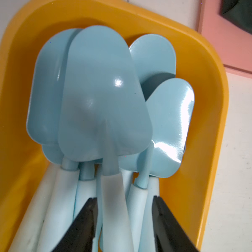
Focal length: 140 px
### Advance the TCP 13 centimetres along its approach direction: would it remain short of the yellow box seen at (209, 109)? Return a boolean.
False

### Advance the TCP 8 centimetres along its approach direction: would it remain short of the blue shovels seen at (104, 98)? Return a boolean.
False

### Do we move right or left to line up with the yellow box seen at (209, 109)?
Right

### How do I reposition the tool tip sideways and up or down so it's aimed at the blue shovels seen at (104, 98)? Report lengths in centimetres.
1.5 centimetres to the left; 5.7 centimetres up

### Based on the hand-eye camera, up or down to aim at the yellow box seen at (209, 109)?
Up

